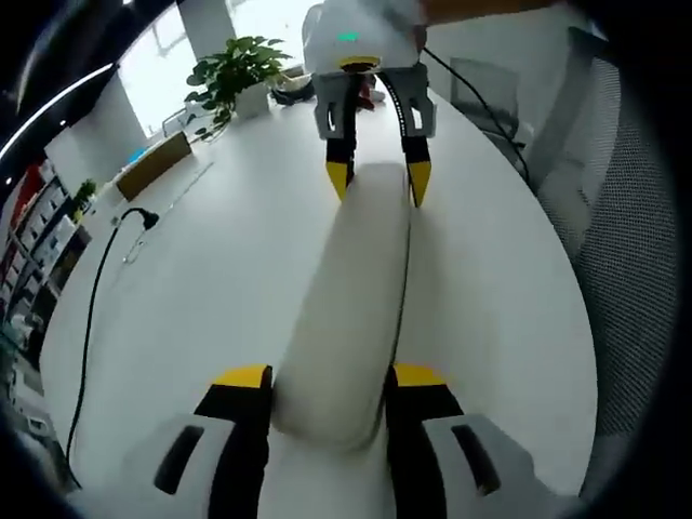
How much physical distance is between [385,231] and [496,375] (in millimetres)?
122

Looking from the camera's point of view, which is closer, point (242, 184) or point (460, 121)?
point (242, 184)

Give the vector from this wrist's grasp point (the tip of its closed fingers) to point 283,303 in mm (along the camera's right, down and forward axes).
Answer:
(-40, -19, 48)

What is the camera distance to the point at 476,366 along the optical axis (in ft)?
0.37

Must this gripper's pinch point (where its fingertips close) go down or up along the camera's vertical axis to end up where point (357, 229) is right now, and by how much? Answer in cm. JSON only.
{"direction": "up", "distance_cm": 7.1}

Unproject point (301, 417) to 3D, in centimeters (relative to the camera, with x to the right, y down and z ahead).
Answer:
(-1.7, 6.9, 8.3)

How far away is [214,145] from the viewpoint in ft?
1.94

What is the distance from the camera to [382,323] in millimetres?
106

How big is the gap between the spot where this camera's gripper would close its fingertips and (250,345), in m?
0.07

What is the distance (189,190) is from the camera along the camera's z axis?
0.38 metres

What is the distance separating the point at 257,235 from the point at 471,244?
0.681 feet

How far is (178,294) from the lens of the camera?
0.661 feet

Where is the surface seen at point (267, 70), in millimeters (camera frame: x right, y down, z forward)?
(-267, -713, 599)

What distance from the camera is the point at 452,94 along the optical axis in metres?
1.02

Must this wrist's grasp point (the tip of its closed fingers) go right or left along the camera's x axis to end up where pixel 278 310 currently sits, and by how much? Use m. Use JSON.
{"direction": "left", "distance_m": 0.044}

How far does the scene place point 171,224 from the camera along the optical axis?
1.016ft

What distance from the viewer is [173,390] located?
134mm

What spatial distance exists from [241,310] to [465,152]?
34.4 cm

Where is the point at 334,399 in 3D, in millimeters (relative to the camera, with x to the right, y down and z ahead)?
(-2, 59, 85)

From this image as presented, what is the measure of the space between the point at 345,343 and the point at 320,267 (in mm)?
50

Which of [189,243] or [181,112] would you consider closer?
[189,243]

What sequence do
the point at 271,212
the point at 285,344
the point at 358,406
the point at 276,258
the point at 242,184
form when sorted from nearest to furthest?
1. the point at 358,406
2. the point at 285,344
3. the point at 276,258
4. the point at 271,212
5. the point at 242,184

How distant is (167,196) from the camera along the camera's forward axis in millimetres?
415

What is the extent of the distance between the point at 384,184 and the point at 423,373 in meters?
0.15

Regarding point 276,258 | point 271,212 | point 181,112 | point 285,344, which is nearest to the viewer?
point 285,344

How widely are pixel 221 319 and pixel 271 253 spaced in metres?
0.08

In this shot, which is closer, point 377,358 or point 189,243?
point 377,358
